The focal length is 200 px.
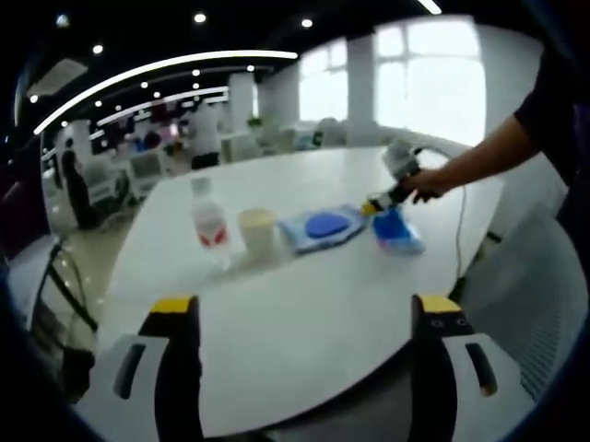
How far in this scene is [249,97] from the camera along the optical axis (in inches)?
195.57

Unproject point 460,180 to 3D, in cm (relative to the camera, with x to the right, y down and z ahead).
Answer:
(30.1, -6.7, 27.8)

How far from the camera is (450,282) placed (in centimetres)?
27.4

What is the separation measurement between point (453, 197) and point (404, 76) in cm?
248.8

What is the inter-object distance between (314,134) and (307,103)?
202.1 cm

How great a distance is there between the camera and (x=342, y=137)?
2.341 meters

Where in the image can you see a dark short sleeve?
[550, 97]

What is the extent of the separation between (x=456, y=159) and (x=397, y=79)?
2.834 meters

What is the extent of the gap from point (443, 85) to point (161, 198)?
2958mm

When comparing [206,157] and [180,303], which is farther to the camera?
[206,157]

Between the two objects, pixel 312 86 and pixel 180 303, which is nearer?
pixel 180 303

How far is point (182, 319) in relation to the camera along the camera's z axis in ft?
0.235

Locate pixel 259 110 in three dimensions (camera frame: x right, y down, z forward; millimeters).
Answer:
(-1467, -3636, 5980)

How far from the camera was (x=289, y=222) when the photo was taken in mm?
454

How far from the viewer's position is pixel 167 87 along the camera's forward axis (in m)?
3.951

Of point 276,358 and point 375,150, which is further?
point 375,150

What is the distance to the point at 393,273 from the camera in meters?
0.316

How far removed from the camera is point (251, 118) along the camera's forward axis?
3.463 m
